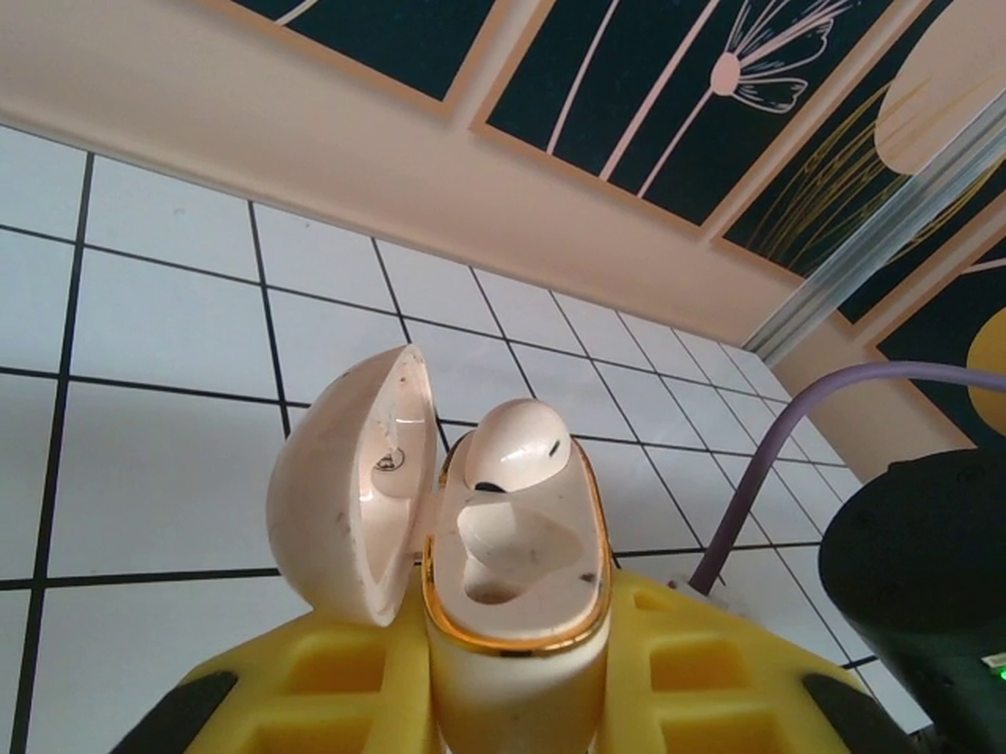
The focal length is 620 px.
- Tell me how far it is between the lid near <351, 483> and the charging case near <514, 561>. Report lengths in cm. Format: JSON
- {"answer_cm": 2.6}
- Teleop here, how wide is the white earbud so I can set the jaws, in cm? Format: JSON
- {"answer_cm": 1.5}
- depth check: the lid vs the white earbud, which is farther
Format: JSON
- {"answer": "white earbud"}
